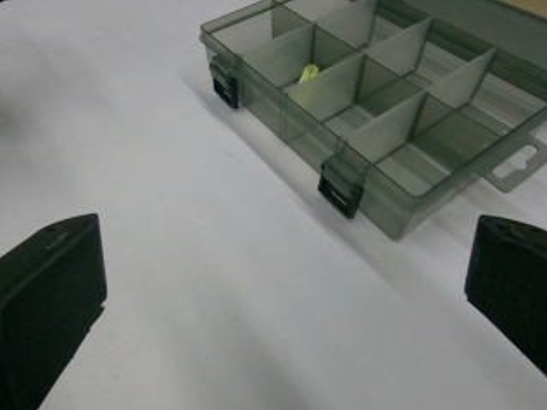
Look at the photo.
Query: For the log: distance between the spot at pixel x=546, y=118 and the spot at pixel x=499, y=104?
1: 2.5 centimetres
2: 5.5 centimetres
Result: 2
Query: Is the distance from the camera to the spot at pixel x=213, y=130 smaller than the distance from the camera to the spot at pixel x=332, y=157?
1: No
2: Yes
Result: 1
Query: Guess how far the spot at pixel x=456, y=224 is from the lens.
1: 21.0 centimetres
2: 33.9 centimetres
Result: 1
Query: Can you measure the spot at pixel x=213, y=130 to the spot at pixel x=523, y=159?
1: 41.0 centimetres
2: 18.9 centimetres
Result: 2
